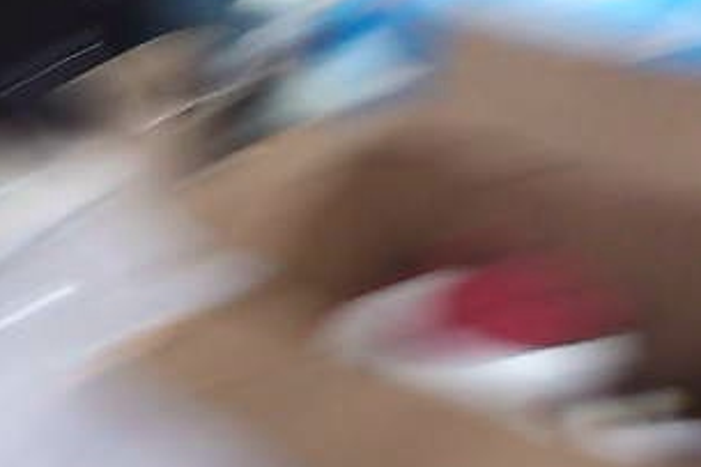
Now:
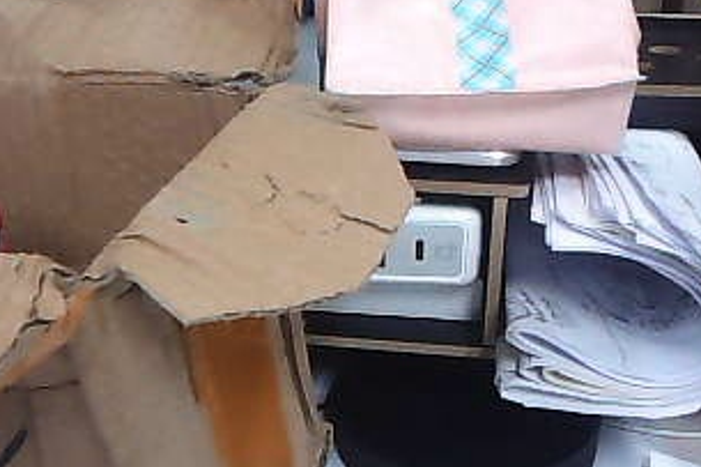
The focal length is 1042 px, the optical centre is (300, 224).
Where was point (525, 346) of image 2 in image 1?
out of view
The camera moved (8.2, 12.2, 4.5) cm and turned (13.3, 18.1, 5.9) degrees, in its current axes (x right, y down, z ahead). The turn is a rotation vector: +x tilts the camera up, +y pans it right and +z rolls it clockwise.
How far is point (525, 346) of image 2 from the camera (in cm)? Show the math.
Same point in image 1: out of view, so can't triangulate
Depth ≈ 35.5 cm
